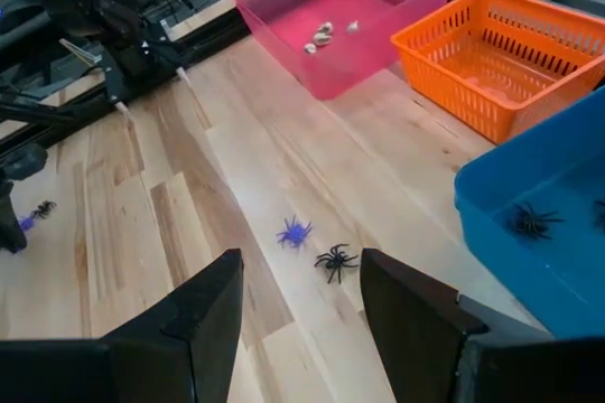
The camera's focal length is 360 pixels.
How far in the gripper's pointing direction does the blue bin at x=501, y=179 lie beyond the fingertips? Around 5.6 in forward.
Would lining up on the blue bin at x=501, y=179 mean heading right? yep
